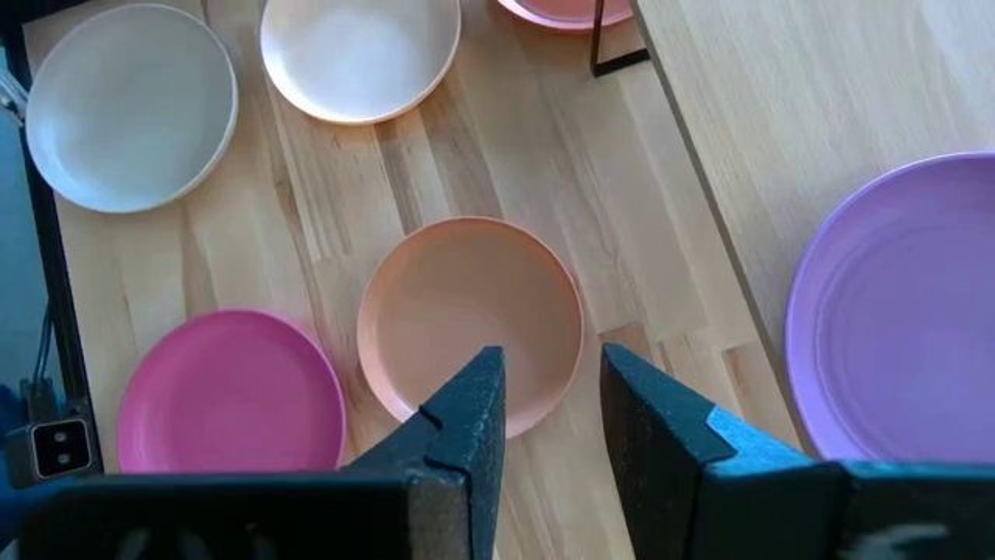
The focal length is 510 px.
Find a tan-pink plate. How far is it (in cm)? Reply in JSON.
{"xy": [465, 318], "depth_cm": 43.2}
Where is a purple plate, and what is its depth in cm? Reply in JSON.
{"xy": [911, 311], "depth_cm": 26.2}
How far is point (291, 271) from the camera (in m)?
0.451
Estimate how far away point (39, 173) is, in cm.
48.4
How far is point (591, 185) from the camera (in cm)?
44.0
